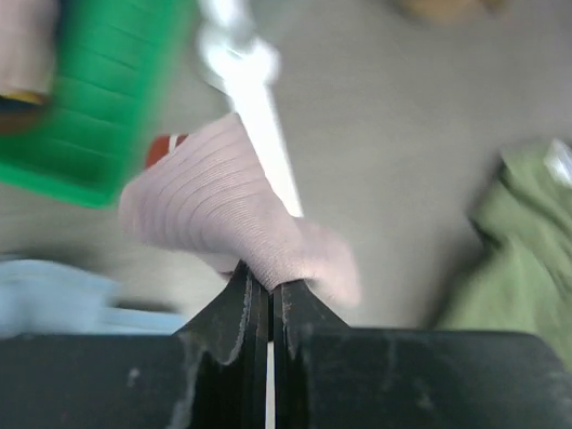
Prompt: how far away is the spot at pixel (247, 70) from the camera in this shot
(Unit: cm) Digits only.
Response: 35.4

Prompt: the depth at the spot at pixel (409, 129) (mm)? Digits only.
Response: 448

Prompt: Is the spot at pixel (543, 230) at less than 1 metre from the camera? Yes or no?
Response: Yes

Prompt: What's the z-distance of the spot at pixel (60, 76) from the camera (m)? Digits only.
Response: 0.322

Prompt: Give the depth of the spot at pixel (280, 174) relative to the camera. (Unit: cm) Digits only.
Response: 37.2

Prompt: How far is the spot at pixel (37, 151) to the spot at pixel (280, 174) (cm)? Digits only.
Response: 19.4

